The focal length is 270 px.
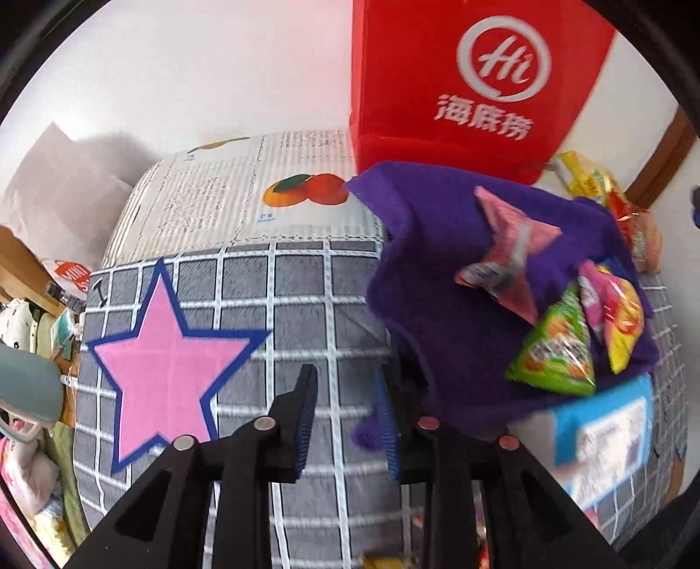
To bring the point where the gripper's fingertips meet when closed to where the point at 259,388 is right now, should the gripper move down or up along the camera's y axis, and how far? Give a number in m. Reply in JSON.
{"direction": "down", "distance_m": 0.022}

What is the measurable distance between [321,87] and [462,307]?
28.5cm

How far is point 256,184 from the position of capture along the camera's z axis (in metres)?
0.25

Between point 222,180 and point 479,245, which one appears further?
point 222,180

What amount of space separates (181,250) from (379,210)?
17.8 centimetres

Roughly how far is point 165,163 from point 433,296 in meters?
0.36

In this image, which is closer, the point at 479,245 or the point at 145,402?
the point at 145,402

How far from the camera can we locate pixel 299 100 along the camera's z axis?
0.830ft

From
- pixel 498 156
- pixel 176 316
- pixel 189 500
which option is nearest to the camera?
pixel 189 500

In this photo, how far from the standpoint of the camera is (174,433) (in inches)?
5.93

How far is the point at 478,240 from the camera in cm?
21.4

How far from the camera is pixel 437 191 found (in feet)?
0.70

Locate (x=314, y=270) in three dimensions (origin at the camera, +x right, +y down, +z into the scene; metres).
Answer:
(-0.023, -0.025, 0.200)

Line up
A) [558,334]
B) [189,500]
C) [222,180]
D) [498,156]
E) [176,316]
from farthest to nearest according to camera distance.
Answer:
[222,180] → [498,156] → [176,316] → [558,334] → [189,500]

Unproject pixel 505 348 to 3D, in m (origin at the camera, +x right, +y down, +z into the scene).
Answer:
(0.121, 0.034, 0.176)

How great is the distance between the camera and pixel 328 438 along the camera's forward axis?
157 millimetres

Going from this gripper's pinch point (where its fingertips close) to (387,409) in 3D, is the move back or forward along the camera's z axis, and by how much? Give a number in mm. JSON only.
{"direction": "back", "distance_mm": 42}

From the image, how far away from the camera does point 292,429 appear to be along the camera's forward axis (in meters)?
0.08

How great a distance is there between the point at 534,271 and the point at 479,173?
0.11m

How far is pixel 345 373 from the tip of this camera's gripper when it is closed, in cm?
4.5

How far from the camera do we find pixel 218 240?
0.21m

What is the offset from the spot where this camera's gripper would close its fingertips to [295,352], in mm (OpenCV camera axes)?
(-34, -1, 48)

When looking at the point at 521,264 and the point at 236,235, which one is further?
the point at 236,235

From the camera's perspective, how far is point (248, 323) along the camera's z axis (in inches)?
7.30

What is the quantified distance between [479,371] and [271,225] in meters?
0.21

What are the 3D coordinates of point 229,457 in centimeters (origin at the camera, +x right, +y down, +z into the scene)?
(-3.2, 4.2, 6.0)

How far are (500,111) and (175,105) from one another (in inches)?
14.29
